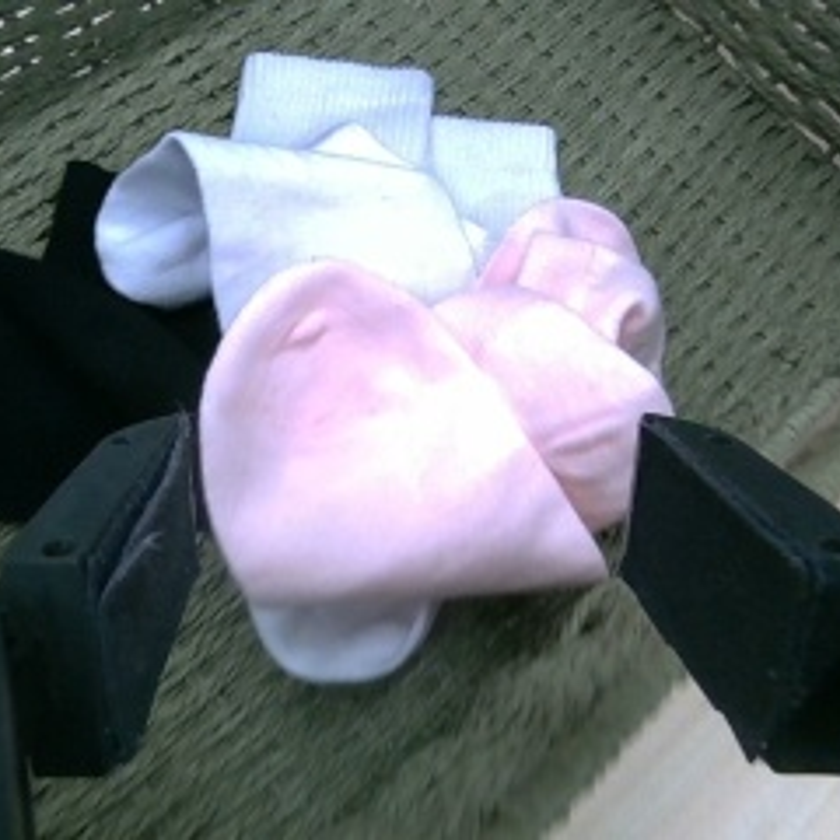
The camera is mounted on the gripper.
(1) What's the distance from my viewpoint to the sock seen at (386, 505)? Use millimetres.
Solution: 176 millimetres
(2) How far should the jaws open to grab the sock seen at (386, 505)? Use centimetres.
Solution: 7.7 centimetres
